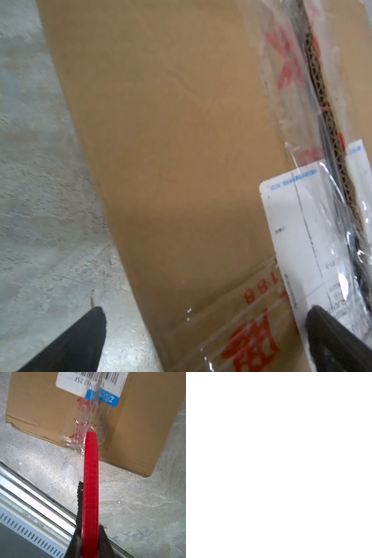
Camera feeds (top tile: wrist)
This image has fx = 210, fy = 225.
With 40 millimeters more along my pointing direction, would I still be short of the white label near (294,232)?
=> No
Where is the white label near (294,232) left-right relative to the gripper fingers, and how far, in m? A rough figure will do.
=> Right 0.04 meters
